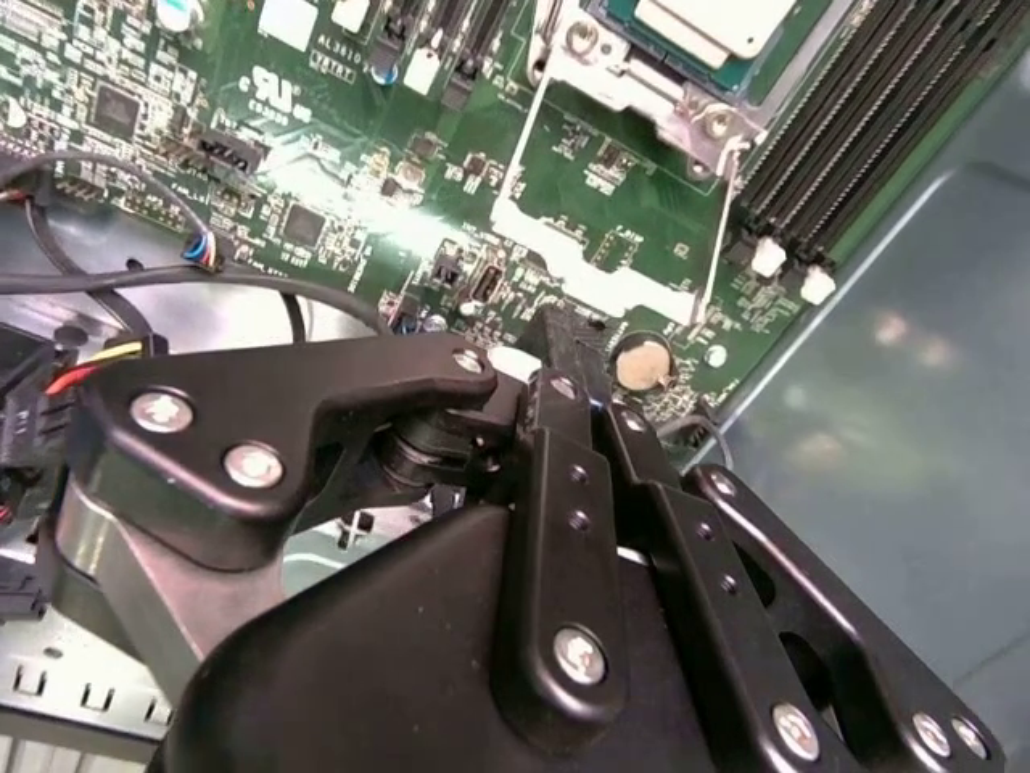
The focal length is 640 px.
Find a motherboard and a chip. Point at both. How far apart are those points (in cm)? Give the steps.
Motherboard: pixel (652, 168), depth ≈ 19.4 cm
Chip: pixel (116, 111), depth ≈ 18.0 cm
Gap in the image plane ≈ 15.6 cm
Depth gap = 19.4 − 18.0 = 1.4 cm
Straight-line distance = √(gap in the image plane² + depth gap²) = √(15.6² + 1.4²) = 15.7 cm
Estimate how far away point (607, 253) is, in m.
0.208
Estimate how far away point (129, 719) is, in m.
0.198
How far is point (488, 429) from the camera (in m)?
0.116
